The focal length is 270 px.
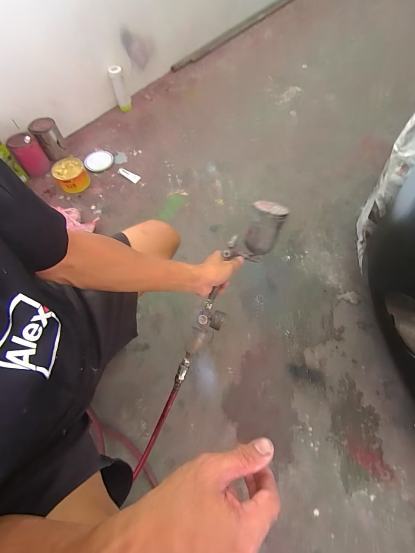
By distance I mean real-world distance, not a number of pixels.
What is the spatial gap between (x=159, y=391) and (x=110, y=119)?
1415mm

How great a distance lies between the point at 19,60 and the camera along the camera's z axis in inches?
44.61

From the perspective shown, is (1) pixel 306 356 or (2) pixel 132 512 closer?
(2) pixel 132 512

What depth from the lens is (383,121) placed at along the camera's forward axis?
129.1cm

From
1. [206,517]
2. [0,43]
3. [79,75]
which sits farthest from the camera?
[79,75]

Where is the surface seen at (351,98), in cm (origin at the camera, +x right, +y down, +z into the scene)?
(75.6, -93.5, 141.1)

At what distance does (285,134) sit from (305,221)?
527 mm

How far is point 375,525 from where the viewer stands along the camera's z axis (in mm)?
612

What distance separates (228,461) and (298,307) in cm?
66.9

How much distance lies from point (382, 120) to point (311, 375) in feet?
4.192

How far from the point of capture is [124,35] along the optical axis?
1342mm

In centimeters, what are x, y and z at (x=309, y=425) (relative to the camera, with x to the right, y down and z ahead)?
(26.8, 39.0, 70.5)

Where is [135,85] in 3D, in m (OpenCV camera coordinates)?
(-0.405, -1.080, 1.521)

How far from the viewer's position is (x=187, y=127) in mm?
1349

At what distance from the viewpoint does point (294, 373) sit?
76.5 centimetres

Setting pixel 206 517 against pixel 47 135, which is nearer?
pixel 206 517

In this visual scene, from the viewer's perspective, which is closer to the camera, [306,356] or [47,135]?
[306,356]

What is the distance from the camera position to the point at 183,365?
1.916ft

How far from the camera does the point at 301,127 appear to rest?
1.332m

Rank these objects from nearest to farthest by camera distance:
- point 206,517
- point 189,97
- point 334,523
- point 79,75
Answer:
point 206,517, point 334,523, point 79,75, point 189,97

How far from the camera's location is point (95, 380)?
50.3 centimetres

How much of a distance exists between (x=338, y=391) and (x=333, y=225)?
589 millimetres

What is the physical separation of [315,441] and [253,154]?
3.604ft
